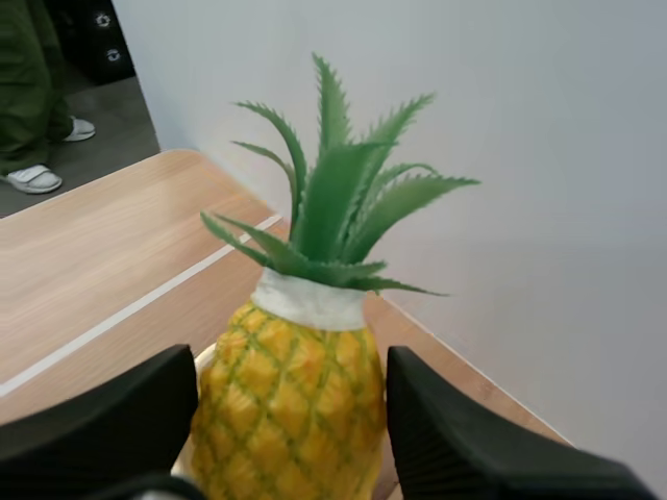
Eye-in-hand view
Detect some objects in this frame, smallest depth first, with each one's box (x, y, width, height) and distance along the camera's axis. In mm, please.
- white slipper: [0, 165, 63, 29], 1501 mm
- white slipper: [63, 116, 33, 26], 1772 mm

